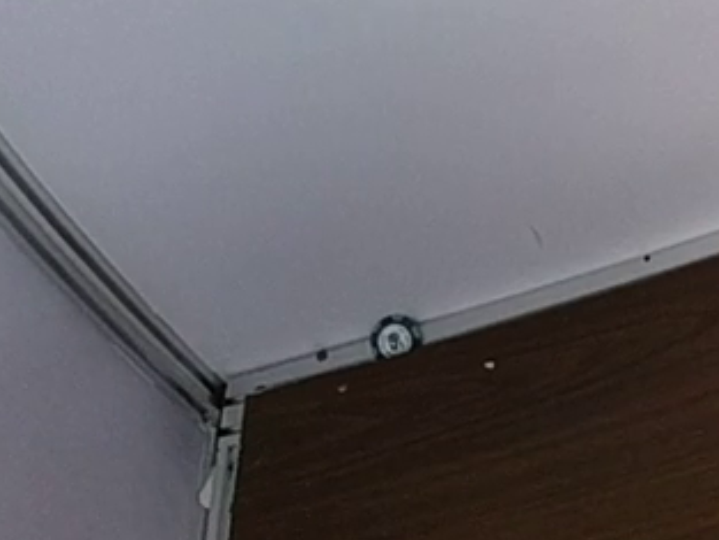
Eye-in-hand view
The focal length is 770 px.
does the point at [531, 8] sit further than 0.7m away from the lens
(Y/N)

N

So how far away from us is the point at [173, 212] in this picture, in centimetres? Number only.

54.1

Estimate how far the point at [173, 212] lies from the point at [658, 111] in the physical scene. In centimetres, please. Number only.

33.6

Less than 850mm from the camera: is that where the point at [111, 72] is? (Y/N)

Y

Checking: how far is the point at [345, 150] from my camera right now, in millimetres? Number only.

491

